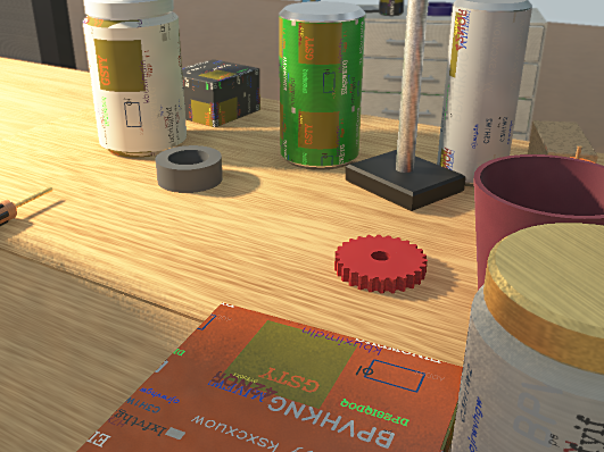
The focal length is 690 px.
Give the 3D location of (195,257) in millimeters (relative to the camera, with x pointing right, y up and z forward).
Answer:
(-67, -20, 429)

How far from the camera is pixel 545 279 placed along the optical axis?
208 millimetres

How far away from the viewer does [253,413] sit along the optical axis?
0.932ft

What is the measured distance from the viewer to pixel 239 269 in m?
0.416

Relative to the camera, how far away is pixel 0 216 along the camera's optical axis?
1.496ft

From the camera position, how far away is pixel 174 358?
0.316 m

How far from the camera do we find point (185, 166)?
20.15 inches

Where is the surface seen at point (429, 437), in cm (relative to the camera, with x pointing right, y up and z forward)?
(5.0, -8.3, 27.4)

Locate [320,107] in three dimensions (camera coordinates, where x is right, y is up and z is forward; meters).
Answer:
(0.014, 0.091, 0.528)

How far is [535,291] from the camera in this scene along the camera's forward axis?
20.2 centimetres

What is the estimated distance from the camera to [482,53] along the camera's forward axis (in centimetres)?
47.9

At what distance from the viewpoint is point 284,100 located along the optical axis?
54.2 centimetres
